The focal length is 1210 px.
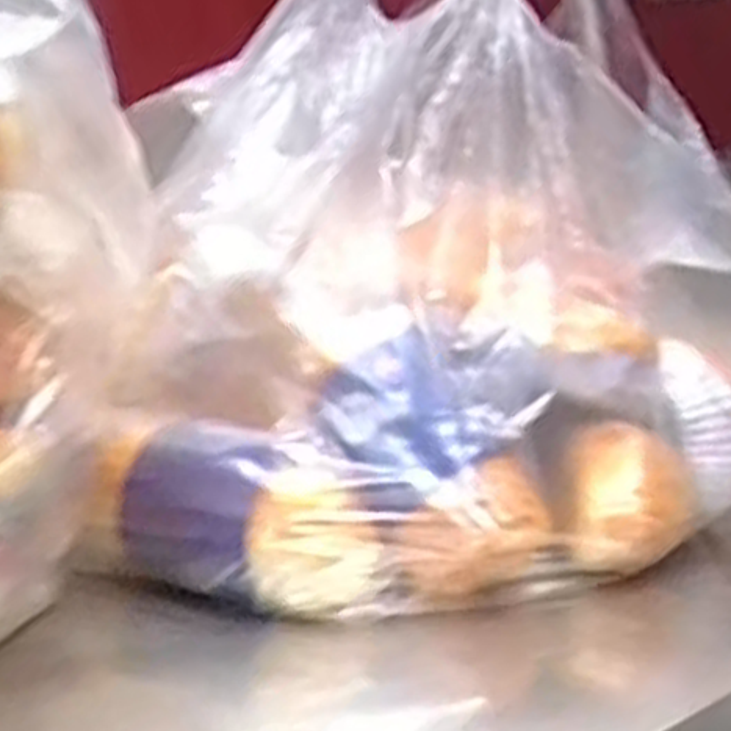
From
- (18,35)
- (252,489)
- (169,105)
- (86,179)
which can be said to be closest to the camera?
(18,35)

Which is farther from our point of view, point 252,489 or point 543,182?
point 543,182

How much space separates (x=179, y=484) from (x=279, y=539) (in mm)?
54

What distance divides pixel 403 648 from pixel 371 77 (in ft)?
0.812

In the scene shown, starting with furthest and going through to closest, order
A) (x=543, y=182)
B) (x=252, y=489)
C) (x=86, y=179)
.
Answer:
(x=543, y=182) > (x=252, y=489) > (x=86, y=179)

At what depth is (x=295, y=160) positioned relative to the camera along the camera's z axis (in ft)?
1.719

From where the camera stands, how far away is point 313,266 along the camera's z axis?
1.601ft

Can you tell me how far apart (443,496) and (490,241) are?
10.6cm

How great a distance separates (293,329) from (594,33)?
23.5 centimetres

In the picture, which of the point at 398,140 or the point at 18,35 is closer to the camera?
the point at 18,35

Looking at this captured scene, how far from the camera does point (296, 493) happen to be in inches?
18.17

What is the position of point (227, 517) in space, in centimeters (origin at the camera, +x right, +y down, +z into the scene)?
(-5.3, 5.9, 46.3)

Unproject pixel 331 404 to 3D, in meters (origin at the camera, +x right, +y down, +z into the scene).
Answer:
(-0.014, 0.016, 0.491)

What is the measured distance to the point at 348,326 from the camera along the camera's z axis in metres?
0.480

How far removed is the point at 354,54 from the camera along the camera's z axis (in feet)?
1.806

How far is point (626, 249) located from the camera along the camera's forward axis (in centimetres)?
54.1

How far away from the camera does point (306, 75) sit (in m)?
0.555

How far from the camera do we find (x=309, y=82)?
0.553m

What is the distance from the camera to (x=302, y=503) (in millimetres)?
455

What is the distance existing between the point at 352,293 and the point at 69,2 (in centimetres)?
16.1

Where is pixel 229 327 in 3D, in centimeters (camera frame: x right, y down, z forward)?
(-5.7, -1.6, 50.5)

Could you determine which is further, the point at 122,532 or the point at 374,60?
the point at 374,60

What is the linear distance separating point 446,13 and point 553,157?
7.7cm
